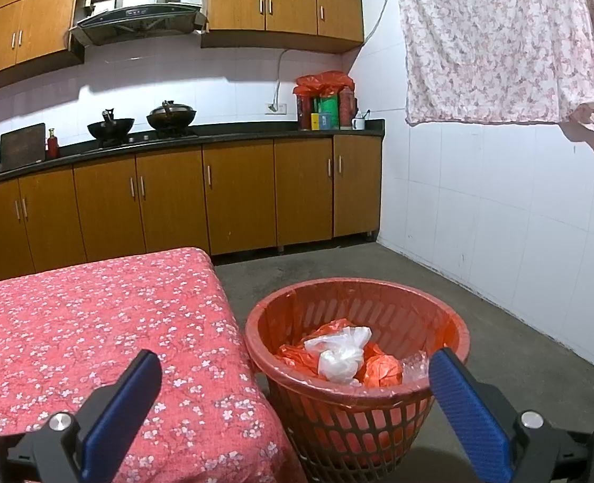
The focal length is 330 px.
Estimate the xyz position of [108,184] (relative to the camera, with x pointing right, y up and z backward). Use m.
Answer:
(-1.024, 0.324, -1.542)

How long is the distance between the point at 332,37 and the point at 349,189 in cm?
109.6

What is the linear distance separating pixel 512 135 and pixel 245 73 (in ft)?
5.95

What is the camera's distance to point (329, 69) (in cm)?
234.3

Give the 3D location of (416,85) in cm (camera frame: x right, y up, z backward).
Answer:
(67.2, 89.7, -161.0)

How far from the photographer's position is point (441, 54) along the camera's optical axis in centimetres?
137.5

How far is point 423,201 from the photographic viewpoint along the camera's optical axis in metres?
1.75

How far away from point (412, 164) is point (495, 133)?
0.63 metres

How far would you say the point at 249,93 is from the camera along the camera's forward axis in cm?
219.6

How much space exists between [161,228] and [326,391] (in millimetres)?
1667

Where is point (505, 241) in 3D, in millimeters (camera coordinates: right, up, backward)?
(936, 13, -1250)

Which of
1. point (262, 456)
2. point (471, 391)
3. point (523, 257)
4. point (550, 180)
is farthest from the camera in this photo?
point (523, 257)

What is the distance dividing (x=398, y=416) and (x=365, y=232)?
197.2 centimetres

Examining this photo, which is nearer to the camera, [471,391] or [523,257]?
[471,391]

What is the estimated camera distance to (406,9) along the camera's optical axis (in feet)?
4.96

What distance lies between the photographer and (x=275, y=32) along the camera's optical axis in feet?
5.96

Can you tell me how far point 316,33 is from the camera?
6.158ft

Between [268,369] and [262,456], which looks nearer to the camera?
[262,456]

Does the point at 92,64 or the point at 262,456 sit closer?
the point at 262,456

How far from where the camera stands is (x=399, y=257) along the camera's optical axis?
1.99 meters

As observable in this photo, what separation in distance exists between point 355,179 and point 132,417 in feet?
6.81

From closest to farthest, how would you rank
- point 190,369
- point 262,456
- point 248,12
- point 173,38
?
point 262,456 → point 190,369 → point 248,12 → point 173,38

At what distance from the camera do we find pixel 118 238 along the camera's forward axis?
1.64 meters
